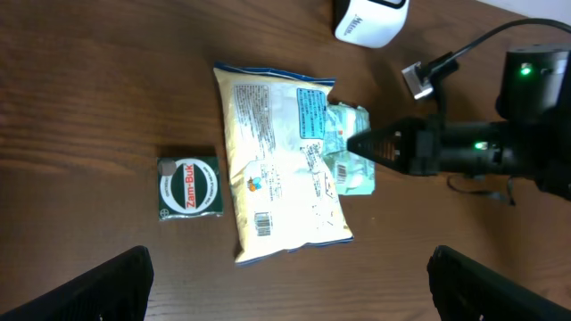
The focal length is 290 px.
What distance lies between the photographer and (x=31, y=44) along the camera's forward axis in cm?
28.8

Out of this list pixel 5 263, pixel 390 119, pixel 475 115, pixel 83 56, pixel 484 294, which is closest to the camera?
pixel 484 294

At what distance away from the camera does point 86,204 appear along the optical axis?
0.922ft

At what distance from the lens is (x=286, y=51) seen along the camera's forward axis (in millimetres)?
386

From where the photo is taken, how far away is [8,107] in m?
0.272

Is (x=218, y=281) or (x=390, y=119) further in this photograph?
(x=390, y=119)

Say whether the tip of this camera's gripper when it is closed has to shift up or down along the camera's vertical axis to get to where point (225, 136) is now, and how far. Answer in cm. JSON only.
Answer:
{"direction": "up", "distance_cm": 6.0}

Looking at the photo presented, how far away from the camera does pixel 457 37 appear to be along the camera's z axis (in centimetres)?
51.3

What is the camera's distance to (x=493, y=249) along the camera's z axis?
18.06 inches

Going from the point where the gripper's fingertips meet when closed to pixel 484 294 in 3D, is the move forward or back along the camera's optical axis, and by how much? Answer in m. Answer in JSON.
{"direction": "back", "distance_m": 0.025}

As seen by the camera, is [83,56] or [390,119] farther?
[390,119]

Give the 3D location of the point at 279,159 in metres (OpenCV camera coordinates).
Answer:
(-0.009, -0.002, 0.303)

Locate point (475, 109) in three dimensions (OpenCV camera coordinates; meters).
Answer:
(0.324, -0.090, 0.497)

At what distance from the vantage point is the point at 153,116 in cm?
31.5

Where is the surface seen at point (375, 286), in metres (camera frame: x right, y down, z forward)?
(0.113, 0.163, 0.375)

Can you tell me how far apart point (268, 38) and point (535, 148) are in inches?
12.55

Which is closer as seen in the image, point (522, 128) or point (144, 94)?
point (522, 128)

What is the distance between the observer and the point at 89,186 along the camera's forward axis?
0.933ft

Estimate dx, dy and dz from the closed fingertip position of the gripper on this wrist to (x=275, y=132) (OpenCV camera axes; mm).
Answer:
(-12, -63, 202)

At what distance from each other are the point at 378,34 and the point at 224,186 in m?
0.299

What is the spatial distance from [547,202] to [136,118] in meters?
0.681

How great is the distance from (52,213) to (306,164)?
0.815 ft

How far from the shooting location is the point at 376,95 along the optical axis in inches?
16.83

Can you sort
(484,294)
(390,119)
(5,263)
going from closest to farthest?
1. (484,294)
2. (5,263)
3. (390,119)

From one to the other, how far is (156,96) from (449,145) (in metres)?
0.318

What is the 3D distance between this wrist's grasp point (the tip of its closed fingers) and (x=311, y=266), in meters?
0.272

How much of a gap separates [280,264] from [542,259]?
0.478 metres
